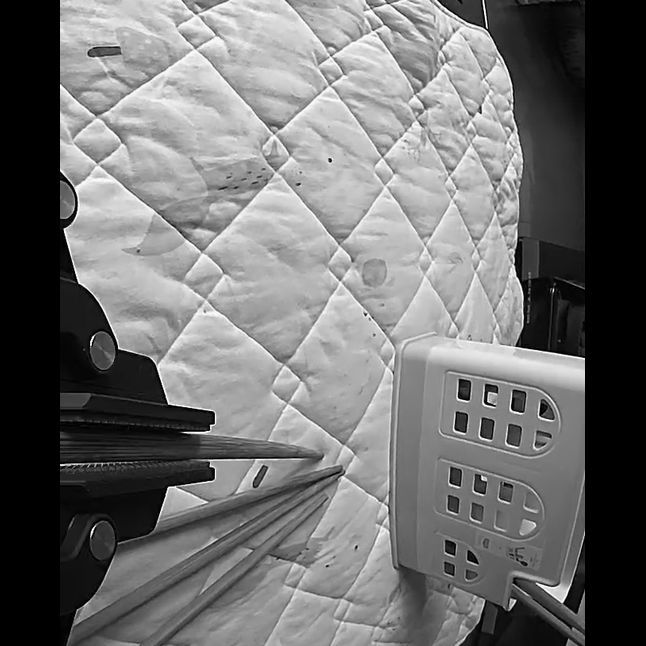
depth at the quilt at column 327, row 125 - 277 millimetres
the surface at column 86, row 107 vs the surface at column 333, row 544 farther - the surface at column 333, row 544
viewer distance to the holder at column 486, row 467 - 305 millimetres
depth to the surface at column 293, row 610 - 280 millimetres
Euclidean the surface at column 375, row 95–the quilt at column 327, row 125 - 61 millimetres
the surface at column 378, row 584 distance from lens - 356 millimetres
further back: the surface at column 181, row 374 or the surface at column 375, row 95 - the surface at column 375, row 95
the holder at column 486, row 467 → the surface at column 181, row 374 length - 209 millimetres
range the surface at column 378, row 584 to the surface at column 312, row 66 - 381 millimetres
